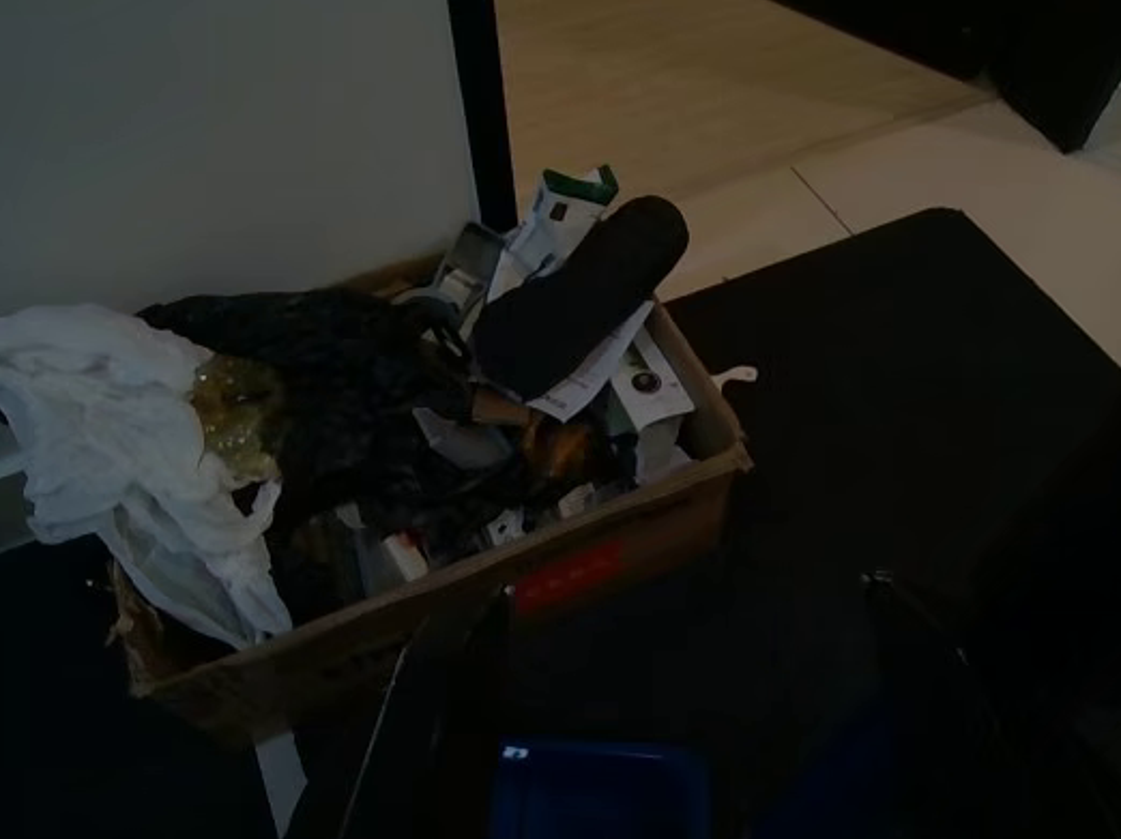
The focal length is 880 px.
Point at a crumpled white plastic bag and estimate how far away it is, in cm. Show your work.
Position in the image: (112, 449)
Edge pixels: (65, 307), (220, 640)
Span in the image = √((220 - 65)² + (640 - 307)²) = 367 px
Physical span ≈ 23.9 cm
Distance from the camera = focal length × physical span / span in the image = 880 × 23.9 / 367 = 57.3 cm
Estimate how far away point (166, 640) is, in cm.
56.8
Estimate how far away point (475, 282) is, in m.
0.729
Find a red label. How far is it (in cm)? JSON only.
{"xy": [574, 573], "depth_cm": 66.8}
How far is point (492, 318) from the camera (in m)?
0.701
